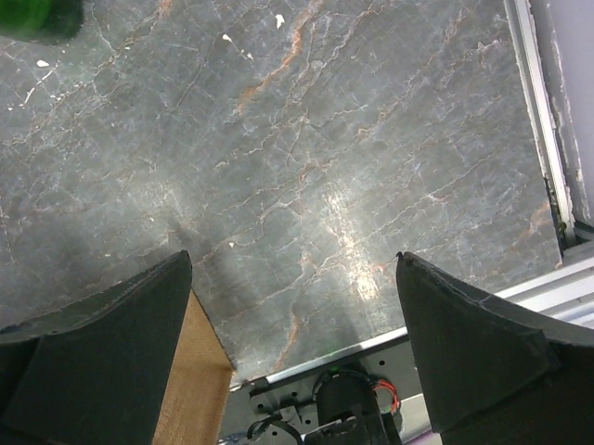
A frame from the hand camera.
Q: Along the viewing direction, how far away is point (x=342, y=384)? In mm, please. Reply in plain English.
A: Somewhere near 368 millimetres.
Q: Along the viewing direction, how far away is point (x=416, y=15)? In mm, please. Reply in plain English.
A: Somewhere near 307 millimetres.
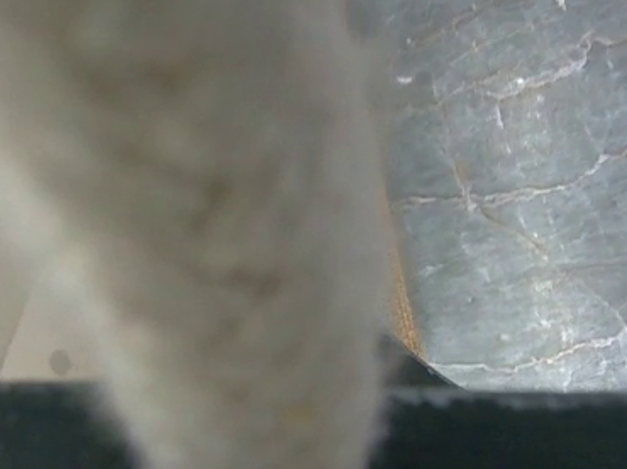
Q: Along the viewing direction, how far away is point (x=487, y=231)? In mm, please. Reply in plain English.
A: Somewhere near 255 millimetres.
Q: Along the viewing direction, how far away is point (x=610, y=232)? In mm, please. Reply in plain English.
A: Somewhere near 249 millimetres.
